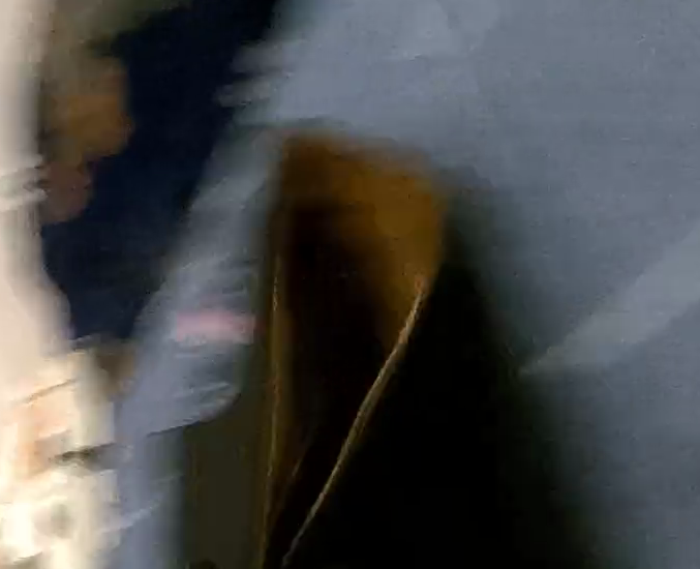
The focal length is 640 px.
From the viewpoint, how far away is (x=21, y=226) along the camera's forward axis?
71.1 cm

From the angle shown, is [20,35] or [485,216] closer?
[485,216]

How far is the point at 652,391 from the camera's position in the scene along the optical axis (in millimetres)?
125

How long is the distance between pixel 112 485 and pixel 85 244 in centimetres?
36.6

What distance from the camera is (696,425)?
0.11m

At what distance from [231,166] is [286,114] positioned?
0.09 metres

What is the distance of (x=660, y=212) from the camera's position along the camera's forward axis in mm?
131

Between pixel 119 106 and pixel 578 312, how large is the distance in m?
0.35

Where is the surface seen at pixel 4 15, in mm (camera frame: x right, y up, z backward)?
(-301, 266, -496)

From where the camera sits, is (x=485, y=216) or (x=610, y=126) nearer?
(x=610, y=126)

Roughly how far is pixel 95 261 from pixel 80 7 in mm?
214

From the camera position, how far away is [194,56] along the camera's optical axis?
0.36 m

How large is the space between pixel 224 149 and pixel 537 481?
0.34 meters

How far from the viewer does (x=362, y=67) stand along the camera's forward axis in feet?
0.91

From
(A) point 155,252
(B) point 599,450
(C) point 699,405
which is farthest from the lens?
(A) point 155,252

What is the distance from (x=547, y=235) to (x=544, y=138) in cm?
2.8

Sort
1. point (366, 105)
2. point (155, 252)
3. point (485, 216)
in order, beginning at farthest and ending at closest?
point (155, 252)
point (366, 105)
point (485, 216)

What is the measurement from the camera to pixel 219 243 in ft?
1.43

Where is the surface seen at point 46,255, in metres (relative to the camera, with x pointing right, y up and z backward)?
(-0.293, 0.038, -0.580)

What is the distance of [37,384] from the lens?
0.98 m

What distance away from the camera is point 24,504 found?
78.6 cm

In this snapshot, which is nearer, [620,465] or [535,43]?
[620,465]

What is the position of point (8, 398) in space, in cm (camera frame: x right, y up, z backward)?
(-59.2, -18.2, -99.6)
